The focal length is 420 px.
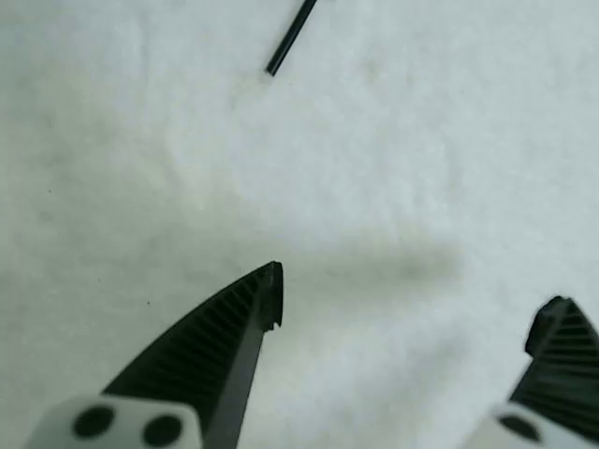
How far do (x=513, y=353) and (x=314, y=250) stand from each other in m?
0.074

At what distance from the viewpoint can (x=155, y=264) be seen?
0.468 ft

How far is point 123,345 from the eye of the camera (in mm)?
143

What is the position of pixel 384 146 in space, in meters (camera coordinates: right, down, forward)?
(0.030, -0.024, 0.141)

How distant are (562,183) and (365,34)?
0.082 m

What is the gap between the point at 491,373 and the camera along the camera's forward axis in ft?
0.466

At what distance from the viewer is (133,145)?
0.142 metres

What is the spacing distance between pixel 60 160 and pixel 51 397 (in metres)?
0.080

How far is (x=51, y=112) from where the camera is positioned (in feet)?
0.467

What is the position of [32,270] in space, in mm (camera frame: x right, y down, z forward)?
(-88, 17, 143)

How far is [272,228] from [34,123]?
87 mm

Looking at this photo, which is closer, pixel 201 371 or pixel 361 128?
pixel 201 371

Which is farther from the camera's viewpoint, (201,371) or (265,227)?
(265,227)

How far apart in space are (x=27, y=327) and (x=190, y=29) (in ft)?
0.374

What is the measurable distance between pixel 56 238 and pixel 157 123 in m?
0.051

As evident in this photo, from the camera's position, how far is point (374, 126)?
14.1 centimetres

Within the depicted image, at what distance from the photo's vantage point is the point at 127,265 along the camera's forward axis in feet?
0.468

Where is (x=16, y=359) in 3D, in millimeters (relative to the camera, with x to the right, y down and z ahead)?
(-94, 48, 144)

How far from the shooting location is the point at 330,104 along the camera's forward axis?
0.141 meters

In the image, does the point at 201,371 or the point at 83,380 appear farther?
the point at 83,380

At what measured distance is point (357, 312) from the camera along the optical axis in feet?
0.466
